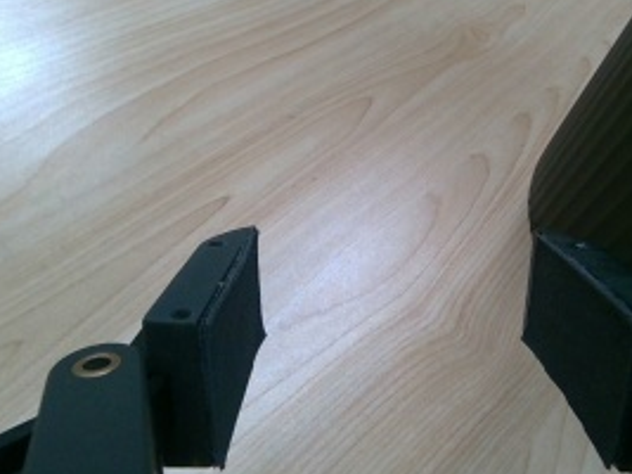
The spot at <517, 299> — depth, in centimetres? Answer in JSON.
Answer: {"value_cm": 21.5}
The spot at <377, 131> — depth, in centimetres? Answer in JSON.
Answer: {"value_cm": 25.6}
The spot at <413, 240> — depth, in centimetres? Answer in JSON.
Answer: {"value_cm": 22.4}
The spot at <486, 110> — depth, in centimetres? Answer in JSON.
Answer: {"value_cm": 27.8}
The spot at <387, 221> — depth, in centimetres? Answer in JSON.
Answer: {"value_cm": 22.7}
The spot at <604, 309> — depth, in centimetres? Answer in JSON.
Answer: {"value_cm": 7.5}
